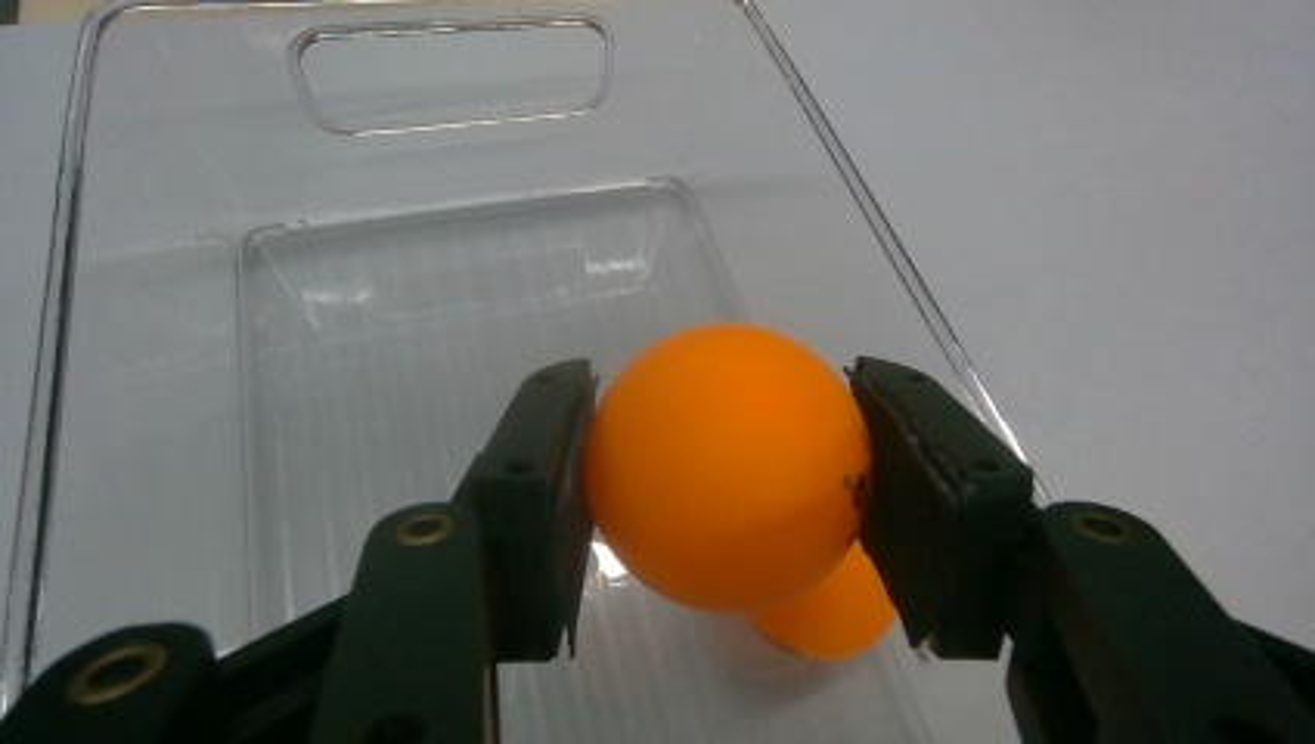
1. For my lab report, what is the width of the orange ball?
(1) 2.5 cm
(2) 3.6 cm
2
2. Estimate the camera's range to the orange ball.
(1) 7.9 cm
(2) 14.8 cm
1
